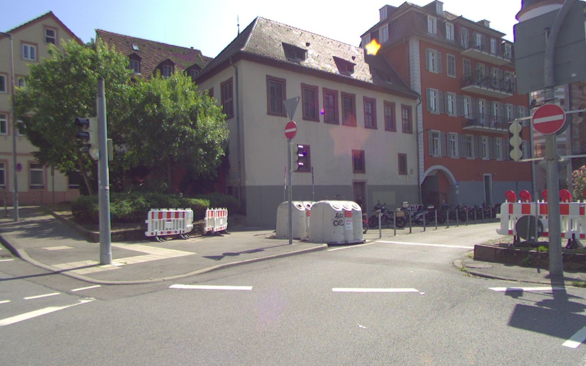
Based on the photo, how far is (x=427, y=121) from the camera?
34.4 meters

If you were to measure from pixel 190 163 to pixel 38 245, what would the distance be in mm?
8121

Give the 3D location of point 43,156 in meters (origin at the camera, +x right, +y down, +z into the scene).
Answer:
(-12.06, -1.23, 18.44)

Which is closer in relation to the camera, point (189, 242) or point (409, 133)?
point (189, 242)

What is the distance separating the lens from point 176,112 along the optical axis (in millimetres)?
17187

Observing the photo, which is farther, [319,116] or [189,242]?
[319,116]

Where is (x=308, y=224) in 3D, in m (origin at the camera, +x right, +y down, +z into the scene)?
(0.59, 1.63, 15.57)

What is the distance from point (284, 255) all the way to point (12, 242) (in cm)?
774

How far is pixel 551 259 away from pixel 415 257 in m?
2.98

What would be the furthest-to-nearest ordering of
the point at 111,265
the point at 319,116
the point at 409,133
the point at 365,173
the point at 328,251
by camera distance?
the point at 409,133, the point at 365,173, the point at 319,116, the point at 328,251, the point at 111,265

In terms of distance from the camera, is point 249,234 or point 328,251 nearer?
point 328,251

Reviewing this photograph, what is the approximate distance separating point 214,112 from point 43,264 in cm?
1146

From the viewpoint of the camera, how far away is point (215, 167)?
62.4 feet

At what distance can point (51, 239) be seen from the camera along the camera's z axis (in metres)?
11.6

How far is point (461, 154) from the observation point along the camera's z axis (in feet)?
121

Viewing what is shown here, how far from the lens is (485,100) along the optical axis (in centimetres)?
4026

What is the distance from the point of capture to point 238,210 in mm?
22637

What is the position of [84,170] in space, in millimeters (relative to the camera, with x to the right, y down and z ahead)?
(-11477, -671, 21100)

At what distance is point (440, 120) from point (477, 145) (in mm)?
5864

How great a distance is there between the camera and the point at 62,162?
17.0 metres

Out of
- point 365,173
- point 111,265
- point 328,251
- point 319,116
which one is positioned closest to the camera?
point 111,265

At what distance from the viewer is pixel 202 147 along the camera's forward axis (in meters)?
16.5

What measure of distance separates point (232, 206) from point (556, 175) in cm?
4256
